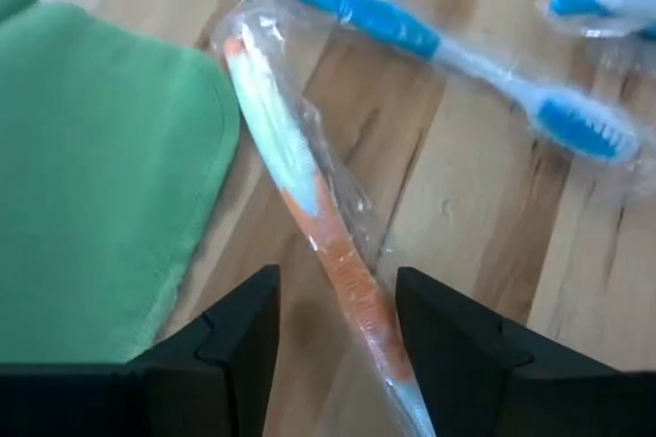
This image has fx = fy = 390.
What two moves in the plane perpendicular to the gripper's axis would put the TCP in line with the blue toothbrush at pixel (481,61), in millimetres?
right by 54 mm and up by 62 mm
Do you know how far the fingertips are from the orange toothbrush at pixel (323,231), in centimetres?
~1.9 cm
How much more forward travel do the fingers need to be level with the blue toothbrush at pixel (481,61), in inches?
~2.2 in
